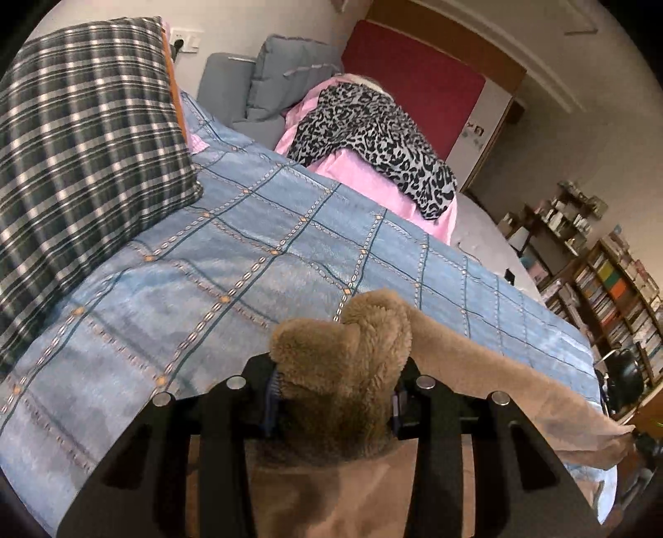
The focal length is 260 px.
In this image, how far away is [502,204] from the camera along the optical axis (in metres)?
3.613

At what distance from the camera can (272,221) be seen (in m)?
0.447

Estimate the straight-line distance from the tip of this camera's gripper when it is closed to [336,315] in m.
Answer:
0.225

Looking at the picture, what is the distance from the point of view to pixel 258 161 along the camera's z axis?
0.545m

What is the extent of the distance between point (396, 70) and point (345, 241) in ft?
11.139

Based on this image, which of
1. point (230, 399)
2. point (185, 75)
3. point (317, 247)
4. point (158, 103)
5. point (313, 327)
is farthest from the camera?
point (185, 75)

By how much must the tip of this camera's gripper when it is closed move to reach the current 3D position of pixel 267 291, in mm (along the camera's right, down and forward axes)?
(-79, -9, 199)

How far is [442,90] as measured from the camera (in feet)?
8.160

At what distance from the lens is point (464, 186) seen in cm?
365.5

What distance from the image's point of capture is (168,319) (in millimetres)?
238

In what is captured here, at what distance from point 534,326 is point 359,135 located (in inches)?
36.03

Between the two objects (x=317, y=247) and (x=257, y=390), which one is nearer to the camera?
(x=257, y=390)

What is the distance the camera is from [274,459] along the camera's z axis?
0.084 m

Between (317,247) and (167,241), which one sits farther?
(317,247)

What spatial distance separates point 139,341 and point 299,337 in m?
0.219

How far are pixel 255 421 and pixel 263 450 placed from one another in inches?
1.37

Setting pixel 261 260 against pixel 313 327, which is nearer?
pixel 313 327

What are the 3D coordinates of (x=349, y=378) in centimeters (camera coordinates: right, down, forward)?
(0.8, 3.7, 8.4)

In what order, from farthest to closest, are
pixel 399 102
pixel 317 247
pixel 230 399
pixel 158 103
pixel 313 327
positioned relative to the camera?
pixel 399 102 → pixel 317 247 → pixel 158 103 → pixel 313 327 → pixel 230 399

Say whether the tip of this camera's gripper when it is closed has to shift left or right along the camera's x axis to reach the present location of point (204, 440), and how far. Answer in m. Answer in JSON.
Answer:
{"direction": "left", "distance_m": 0.032}

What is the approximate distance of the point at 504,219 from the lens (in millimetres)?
3329

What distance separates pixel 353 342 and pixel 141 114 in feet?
1.214

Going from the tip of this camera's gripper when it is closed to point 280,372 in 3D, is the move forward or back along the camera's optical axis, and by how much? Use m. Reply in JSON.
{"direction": "back", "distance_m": 0.040}

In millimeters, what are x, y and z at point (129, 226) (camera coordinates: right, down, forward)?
(-264, -61, 257)

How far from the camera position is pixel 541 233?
2759mm

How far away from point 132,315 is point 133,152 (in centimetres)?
20.1

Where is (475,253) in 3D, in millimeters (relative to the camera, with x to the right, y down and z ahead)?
(881, -113, 1345)
